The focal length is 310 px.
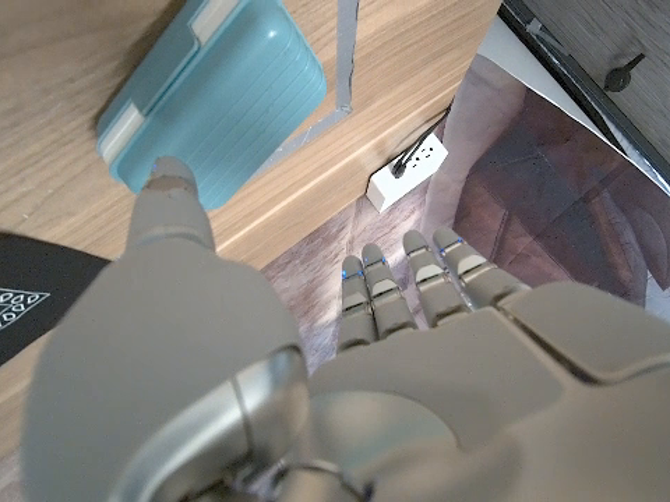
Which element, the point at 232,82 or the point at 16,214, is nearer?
the point at 232,82

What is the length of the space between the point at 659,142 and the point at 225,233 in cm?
172.9

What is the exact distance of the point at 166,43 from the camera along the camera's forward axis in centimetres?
15.0

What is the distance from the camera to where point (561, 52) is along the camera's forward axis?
4.258ft

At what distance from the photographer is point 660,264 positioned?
516 mm

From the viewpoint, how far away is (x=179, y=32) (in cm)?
14.7

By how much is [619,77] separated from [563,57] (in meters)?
0.221

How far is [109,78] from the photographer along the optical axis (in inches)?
6.35

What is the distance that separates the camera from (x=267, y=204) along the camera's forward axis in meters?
0.374

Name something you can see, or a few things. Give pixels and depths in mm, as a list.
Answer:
- teal box (218, 85): 146 mm

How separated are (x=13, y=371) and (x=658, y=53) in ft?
5.987

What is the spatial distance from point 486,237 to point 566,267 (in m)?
0.148

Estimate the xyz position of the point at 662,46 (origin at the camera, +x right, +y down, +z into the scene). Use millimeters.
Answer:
(1151, -660, 1059)

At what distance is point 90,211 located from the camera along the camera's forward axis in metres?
0.219

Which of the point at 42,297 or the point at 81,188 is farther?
the point at 42,297

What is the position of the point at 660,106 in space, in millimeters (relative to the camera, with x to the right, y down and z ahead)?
(1250, -508, 1149)

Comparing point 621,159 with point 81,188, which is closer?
point 81,188

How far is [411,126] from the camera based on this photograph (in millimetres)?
466
